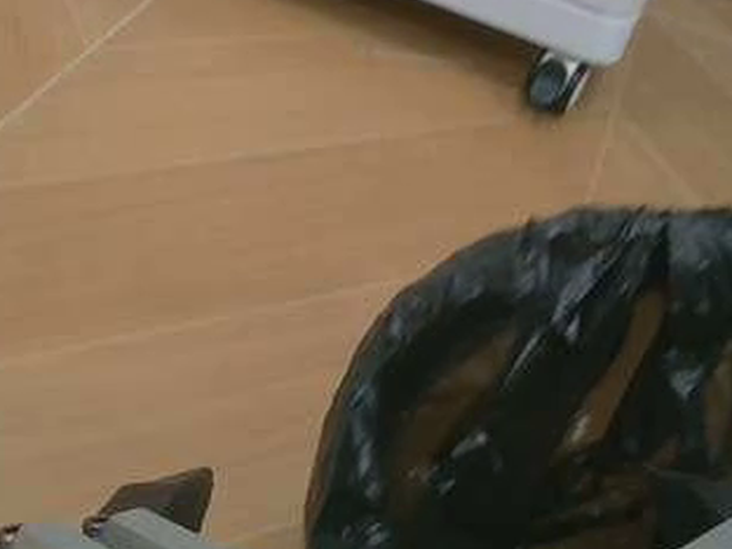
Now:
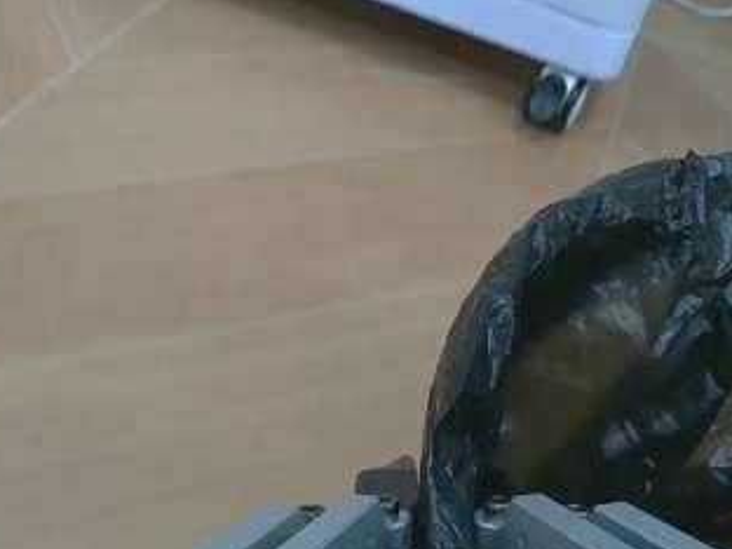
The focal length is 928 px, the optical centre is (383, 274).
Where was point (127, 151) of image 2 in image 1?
[143, 137]
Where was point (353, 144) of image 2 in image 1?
[359, 128]
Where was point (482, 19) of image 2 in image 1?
[486, 5]
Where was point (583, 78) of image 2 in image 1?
[583, 63]
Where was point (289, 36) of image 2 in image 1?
[297, 17]
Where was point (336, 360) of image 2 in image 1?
[345, 343]
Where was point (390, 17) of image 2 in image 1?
out of view
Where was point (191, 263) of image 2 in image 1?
[206, 249]
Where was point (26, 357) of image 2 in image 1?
[54, 343]
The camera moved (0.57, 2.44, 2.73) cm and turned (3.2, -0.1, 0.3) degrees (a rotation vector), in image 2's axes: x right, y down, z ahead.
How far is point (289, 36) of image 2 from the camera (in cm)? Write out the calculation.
Same point in image 1: (297, 17)
Lens distortion: small
Without the rotation = (297, 17) rotated by (-3.2, 0.1, -0.3) degrees = (299, 72)
Shift in y = 72 - 36 = 36 px
Pixels from centre = 72 - 274 = -202 px
Depth = (focal length * move down - pixels from centre * move ahead) / shift = (928 * 2.44 - (-202) * 2.73) / 36 = (2264.32 - (-551.46)) / 36 = 2815.78 / 36 = 78.2 cm
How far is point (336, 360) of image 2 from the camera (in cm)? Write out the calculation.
Same point in image 1: (345, 343)
Lens distortion: small
Without the rotation = (345, 343) rotated by (-3.2, 0.1, -0.3) degrees = (347, 396)
Shift in y = 396 - 360 = 36 px
Pixels from centre = 396 - 274 = 122 px
Depth = (focal length * move down - pixels from centre * move ahead) / shift = (928 * 2.44 - 122 * 2.73) / 36 = (2264.32 - 333.06) / 36 = 1931.26 / 36 = 53.6 cm
